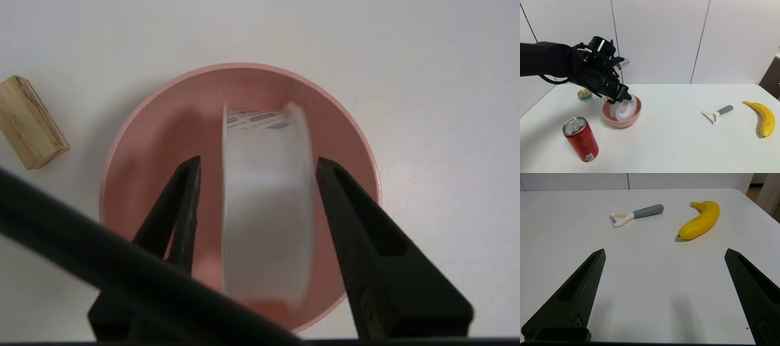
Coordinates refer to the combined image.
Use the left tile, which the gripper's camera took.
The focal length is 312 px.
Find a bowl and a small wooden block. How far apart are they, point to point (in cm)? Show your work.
Bowl: at (157, 125), depth ≈ 18.4 cm
Small wooden block: at (24, 122), depth ≈ 22.1 cm
Gap across the image ≈ 10.5 cm
Depth gap = 22.1 − 18.4 = 3.7 cm
Total distance = √(gap across the image² + depth gap²) = √(10.5² + 3.7²) = 11.1 cm
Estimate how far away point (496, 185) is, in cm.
24.1
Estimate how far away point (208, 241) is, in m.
0.234
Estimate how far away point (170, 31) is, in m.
0.236
